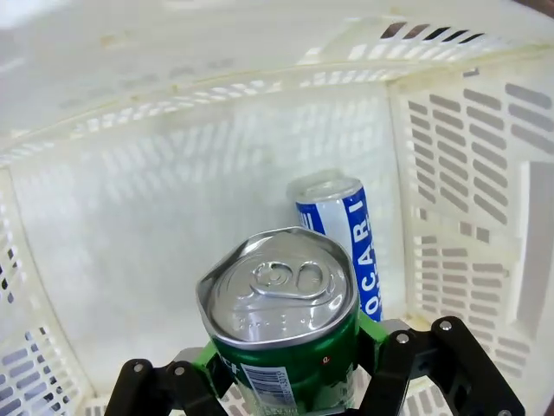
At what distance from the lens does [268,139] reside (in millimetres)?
231

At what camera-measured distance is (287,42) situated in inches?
3.89

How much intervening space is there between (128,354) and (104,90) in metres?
0.24

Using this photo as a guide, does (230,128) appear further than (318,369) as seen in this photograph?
Yes

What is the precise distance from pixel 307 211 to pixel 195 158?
92 mm

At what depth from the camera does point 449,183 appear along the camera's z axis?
206mm

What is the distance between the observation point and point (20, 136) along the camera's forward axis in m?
0.12

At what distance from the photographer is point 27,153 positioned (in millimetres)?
178

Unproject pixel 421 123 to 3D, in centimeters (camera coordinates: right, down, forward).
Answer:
(10.7, -7.9, 21.8)

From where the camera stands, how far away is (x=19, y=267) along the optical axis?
0.20 metres

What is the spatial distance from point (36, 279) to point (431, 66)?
0.35 metres

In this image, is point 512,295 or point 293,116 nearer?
point 512,295

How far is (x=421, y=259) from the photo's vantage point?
266 mm

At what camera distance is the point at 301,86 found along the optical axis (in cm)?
21.7

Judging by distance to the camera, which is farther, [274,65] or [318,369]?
[274,65]

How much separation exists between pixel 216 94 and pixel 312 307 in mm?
148

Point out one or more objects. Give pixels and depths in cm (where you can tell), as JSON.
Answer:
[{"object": "blue can", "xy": [342, 235]}, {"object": "basket floor", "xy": [131, 209], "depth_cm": 22.1}, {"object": "green can", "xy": [286, 333], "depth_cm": 9.3}]

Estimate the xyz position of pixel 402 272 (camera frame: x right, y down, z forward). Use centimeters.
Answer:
(11.6, 4.7, 28.8)
